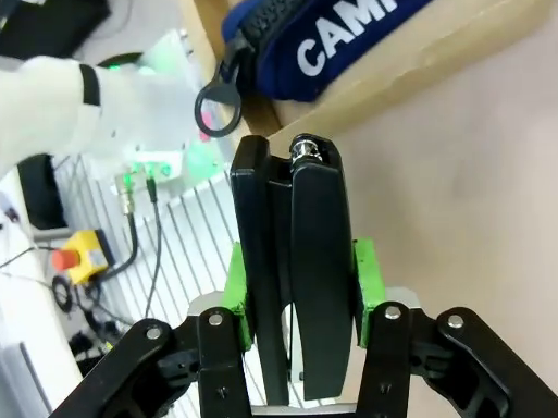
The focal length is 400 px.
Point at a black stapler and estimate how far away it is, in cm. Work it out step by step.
Position in the image: (308, 214)
Opposite edges: (246, 273), (352, 258)
Size in pixels = sqrt((352 - 246)^2 + (273 - 258)^2) = 107 px
Physical size: about 3.3 cm
Distance = focal length * physical size / size in pixels = 400 * 3.3 / 107 = 12.3 cm
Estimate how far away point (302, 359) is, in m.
0.136
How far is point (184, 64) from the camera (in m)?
0.567
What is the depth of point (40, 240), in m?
0.645
